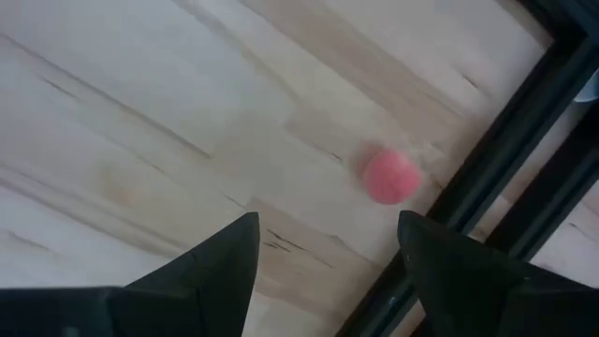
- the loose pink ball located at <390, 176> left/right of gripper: right
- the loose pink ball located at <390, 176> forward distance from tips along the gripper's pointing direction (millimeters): 85
